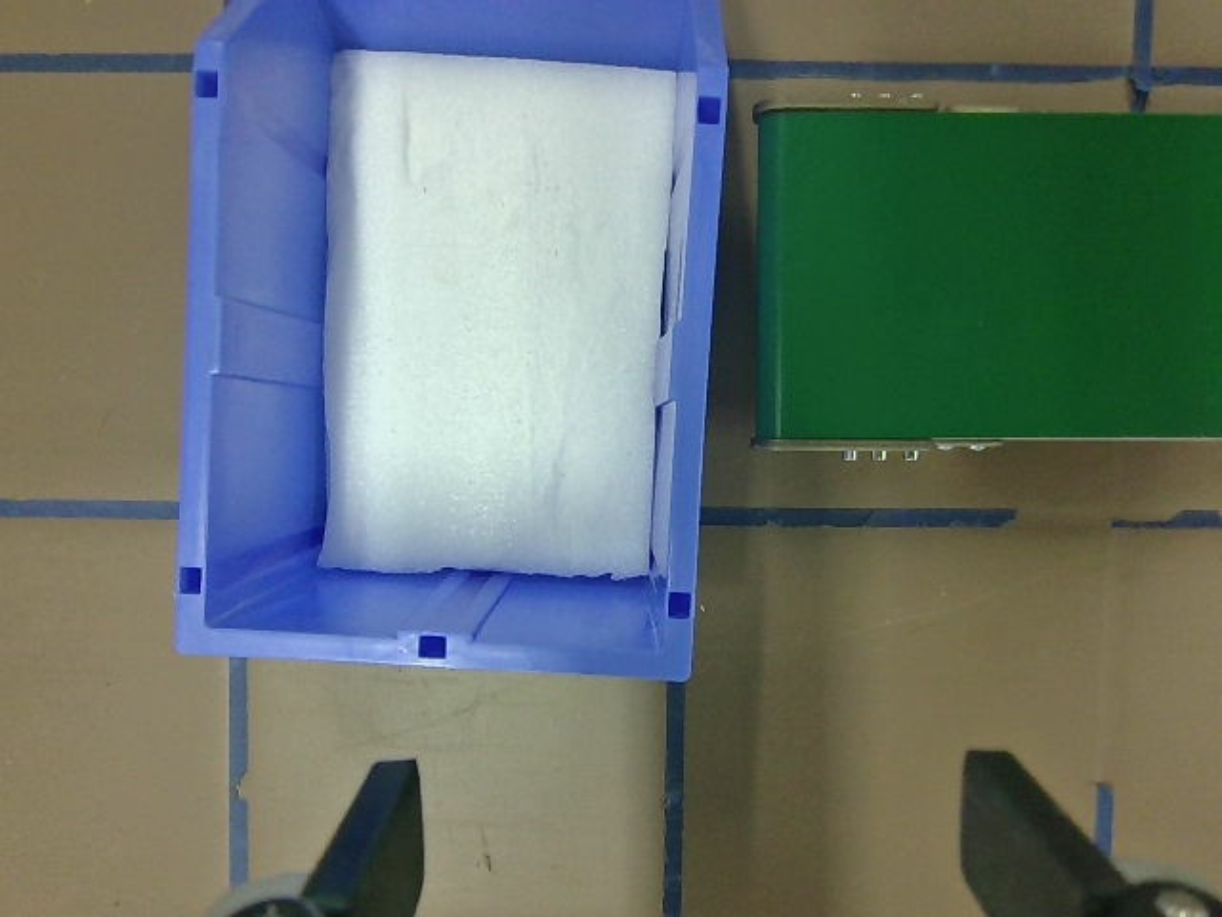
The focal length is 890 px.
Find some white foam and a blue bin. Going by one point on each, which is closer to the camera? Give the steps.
White foam: pixel (499, 190), depth ~ 44.0 cm
Blue bin: pixel (256, 597), depth ~ 38.1 cm
Compare the depths: 38.1 < 44.0
Closer: blue bin
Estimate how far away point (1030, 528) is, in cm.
48.3
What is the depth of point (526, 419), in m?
0.445
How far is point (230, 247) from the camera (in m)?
0.350
